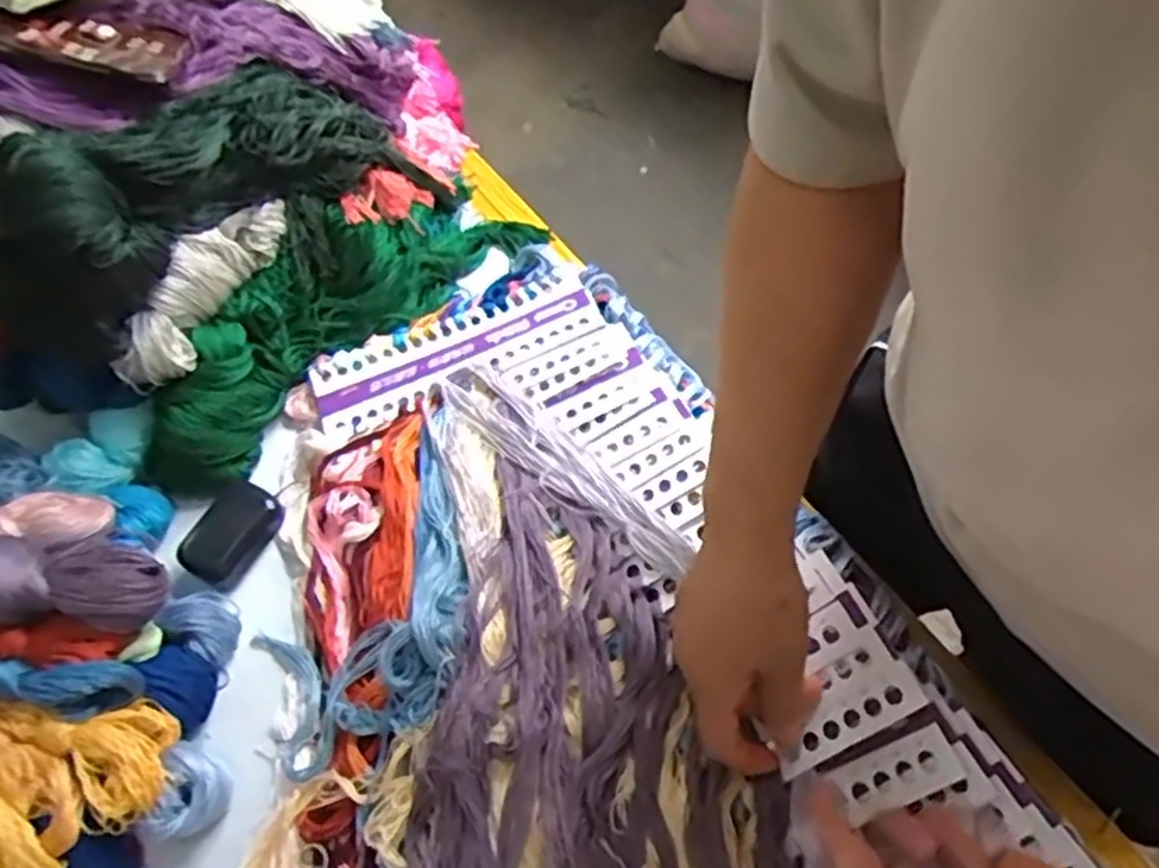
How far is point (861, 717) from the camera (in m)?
0.45
